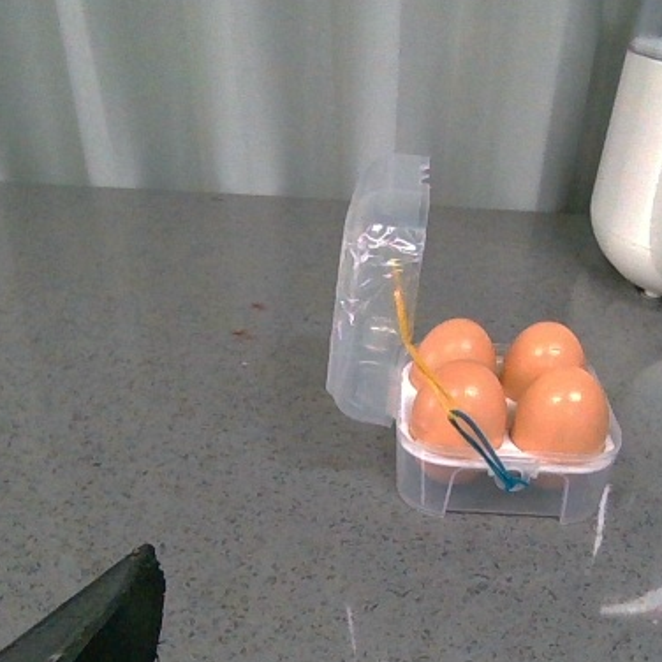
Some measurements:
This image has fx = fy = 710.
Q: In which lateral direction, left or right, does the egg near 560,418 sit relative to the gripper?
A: Easy: right.
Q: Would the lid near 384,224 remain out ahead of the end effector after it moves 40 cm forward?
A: no
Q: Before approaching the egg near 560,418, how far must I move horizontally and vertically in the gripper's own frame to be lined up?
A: You'd move 66 mm right and 78 mm down.
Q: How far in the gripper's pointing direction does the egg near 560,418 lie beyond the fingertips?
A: Roughly 184 mm.
